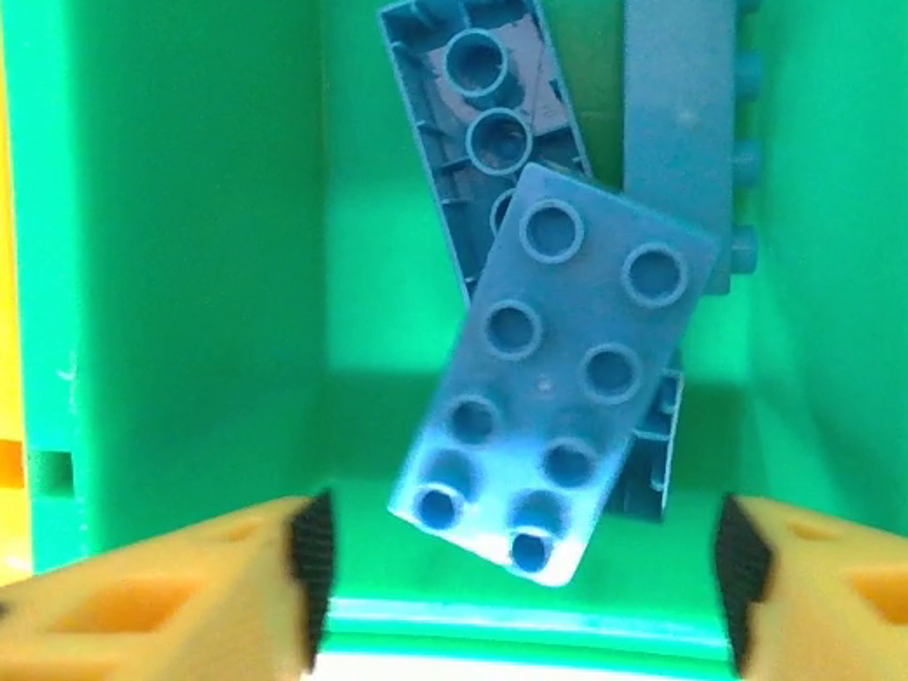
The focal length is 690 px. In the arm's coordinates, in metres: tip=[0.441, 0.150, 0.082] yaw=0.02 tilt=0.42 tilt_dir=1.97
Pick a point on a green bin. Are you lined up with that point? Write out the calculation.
Green bin: at (190, 195)
Going straight down, the gripper lands at: (539, 488)
Offset right in the image ~ -0.055 m
Offset up in the image ~ 0.046 m
Image right, in the arm's axes = (cos(yaw), sin(yaw)) = (cos(0.02), sin(0.02)) = (1.000, 0.020)
Image up, in the arm's axes = (-sin(yaw), cos(yaw)) = (-0.020, 1.000)
Move = offset right * image right + offset up * image up = -0.055 * (1.000, 0.020) + 0.046 * (-0.020, 1.000) = (-0.056, 0.045) m
Goal = tip + move = (0.441, 0.150) + (-0.056, 0.045) = (0.385, 0.195) m
Length of the move = sqrt((-0.056)**2 + 0.045**2) = 0.072 m
Lined up (within 0.02 m)? 0.072 >= 0.02, so no
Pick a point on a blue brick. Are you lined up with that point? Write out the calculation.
Blue brick: at (546, 371)
Going straight down, the gripper lands at: (539, 488)
Offset right in the image ~ 0.001 m
Offset up in the image ~ 0.018 m
Image right, in the arm's axes = (cos(yaw), sin(yaw)) = (cos(0.02), sin(0.02)) = (1.000, 0.020)
Image up, in the arm's axes = (-sin(yaw), cos(yaw)) = (-0.020, 1.000)
Move = offset right * image right + offset up * image up = 0.001 * (1.000, 0.020) + 0.018 * (-0.020, 1.000) = (0.001, 0.018) m
Goal = tip + move = (0.441, 0.150) + (0.001, 0.018) = (0.442, 0.168) m
Length of the move = sqrt(0.001**2 + 0.018**2) = 0.018 m
Lined up (within 0.02 m)? 0.018 < 0.02, so yes
